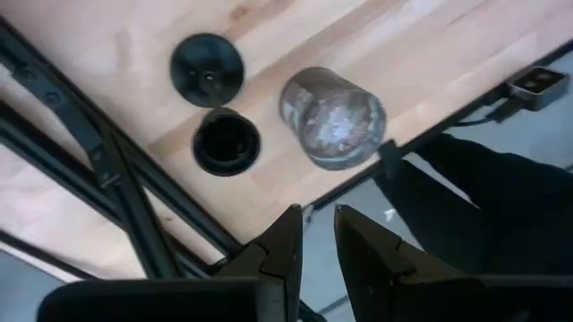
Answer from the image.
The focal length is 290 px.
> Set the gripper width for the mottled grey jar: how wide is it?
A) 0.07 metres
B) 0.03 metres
A
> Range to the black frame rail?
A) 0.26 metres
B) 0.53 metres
A
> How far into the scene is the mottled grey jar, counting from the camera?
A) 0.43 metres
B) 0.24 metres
B
